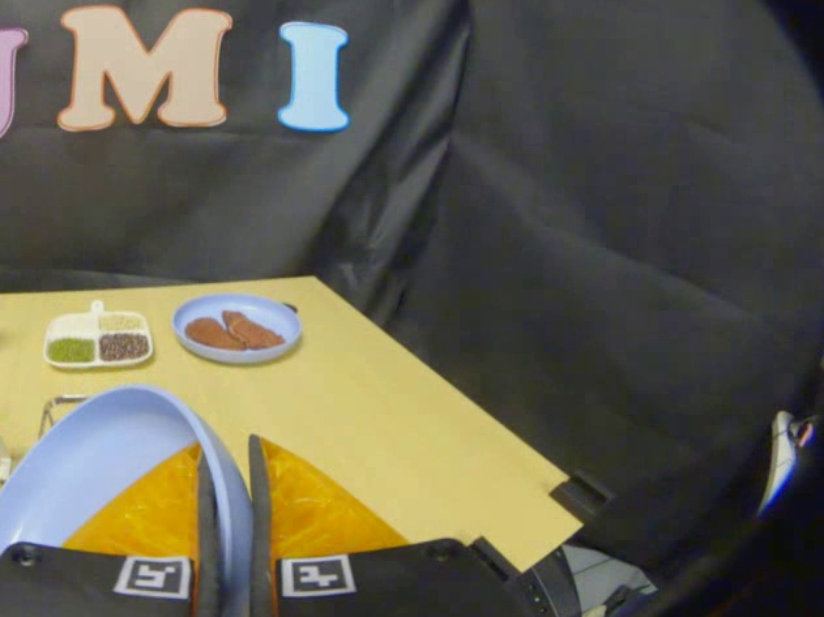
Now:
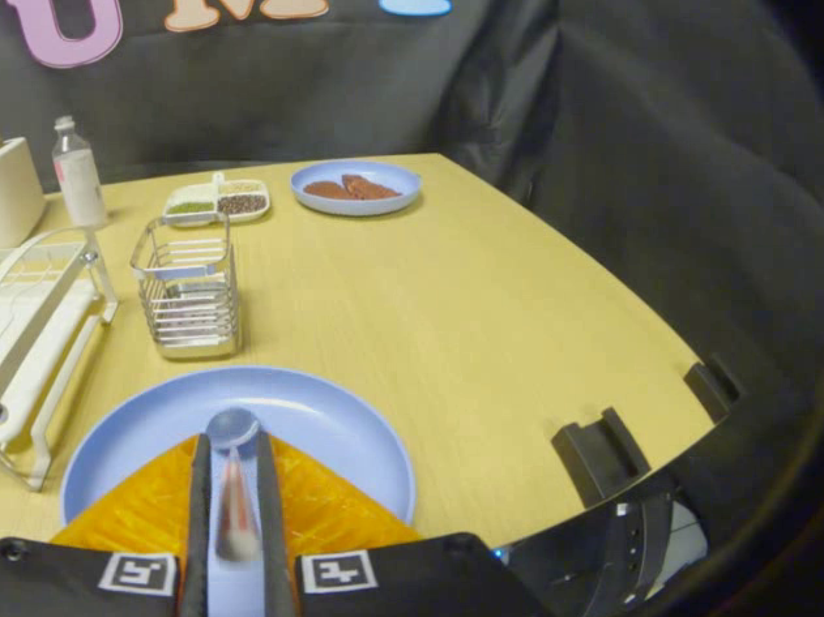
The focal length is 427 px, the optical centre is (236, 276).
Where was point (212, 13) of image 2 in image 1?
[107, 113]
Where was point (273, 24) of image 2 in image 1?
[167, 131]
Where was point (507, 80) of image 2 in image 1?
[389, 197]
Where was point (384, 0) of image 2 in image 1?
[283, 112]
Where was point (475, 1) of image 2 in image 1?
[376, 113]
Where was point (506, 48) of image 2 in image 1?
[393, 164]
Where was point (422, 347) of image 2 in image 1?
hidden
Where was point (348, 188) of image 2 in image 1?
[229, 329]
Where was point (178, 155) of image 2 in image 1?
[52, 263]
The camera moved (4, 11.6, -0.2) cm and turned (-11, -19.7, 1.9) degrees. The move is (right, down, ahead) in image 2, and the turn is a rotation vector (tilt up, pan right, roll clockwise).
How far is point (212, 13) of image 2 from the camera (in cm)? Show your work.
Match in image 1: (107, 113)
Lens distortion: too large to triangulate
Depth by eye ≈ 74.0 cm
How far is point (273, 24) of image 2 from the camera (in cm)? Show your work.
Match in image 1: (167, 131)
Lens distortion: too large to triangulate
Depth by eye ≈ 74.7 cm
